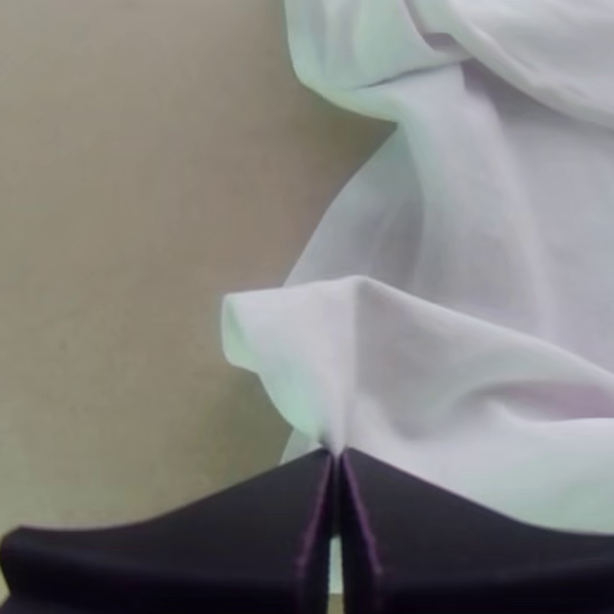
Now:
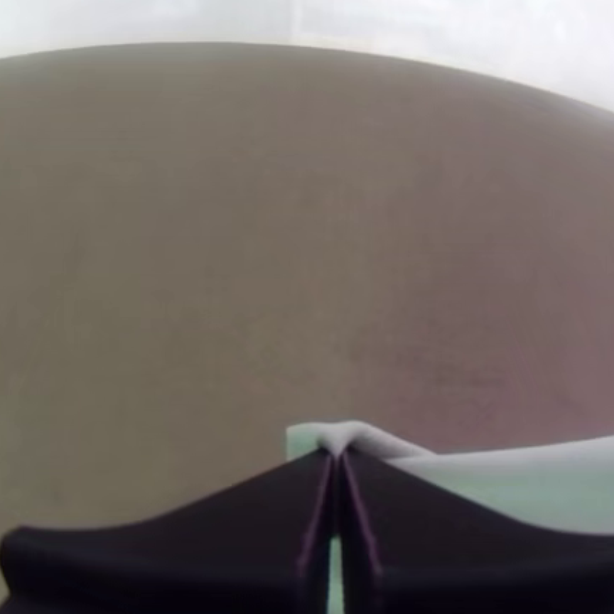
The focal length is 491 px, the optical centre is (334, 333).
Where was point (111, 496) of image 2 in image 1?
[171, 3]
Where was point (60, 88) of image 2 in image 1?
out of view
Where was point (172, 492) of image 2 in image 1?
out of view
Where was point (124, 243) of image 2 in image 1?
out of view
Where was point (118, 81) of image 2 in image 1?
out of view
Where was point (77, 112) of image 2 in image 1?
out of view
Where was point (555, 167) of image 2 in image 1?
out of view
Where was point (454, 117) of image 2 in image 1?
out of view
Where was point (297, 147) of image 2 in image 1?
out of view
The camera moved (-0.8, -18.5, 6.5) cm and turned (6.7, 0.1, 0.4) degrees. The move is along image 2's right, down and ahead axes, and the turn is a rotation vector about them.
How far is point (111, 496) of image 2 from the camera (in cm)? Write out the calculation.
Match in image 1: (171, 3)
Lens distortion: too large to triangulate
Depth by eye ≈ 13.8 cm
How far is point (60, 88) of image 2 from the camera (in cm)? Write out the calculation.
Match in image 1: out of view, so can't triangulate
Depth by eye ≈ 17.9 cm
